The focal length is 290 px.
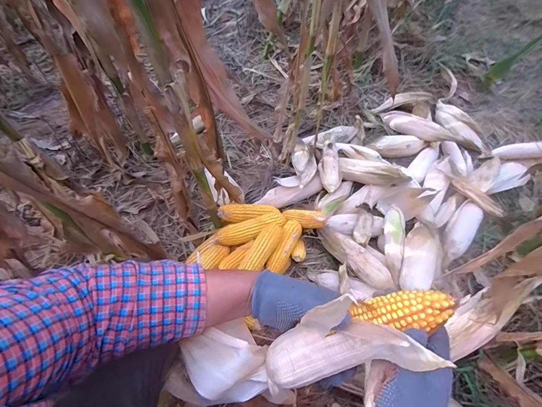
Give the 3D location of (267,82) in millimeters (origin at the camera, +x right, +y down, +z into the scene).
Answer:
(-15, -553, 1327)

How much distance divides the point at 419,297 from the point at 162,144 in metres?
0.539

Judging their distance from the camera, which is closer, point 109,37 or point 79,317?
point 79,317

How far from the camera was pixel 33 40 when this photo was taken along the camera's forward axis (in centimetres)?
145.1

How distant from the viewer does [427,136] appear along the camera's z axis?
3.473 feet

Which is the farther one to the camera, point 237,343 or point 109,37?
point 109,37

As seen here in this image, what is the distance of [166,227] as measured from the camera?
93.2 cm

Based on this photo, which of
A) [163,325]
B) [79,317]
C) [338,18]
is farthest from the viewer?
[338,18]

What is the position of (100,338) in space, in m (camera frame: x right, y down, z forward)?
(-0.178, 0.141, 0.303)

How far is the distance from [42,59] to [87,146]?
696mm

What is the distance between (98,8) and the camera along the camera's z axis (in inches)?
23.45

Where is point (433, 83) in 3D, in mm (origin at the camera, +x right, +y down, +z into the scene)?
(714, -526, 1273)

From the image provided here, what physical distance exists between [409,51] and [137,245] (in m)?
1.431

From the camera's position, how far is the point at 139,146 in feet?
3.707

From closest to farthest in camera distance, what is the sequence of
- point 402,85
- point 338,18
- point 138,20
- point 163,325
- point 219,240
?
point 163,325
point 138,20
point 219,240
point 338,18
point 402,85

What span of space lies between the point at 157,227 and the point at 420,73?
127.6 centimetres

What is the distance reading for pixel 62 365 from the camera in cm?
26.8

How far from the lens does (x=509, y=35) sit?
1.479 m

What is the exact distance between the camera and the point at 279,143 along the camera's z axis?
107.1cm

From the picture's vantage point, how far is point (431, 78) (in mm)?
1276

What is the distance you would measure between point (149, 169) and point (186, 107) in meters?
0.658

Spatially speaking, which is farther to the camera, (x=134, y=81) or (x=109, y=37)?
(x=109, y=37)

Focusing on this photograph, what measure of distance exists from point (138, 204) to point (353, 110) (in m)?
0.899
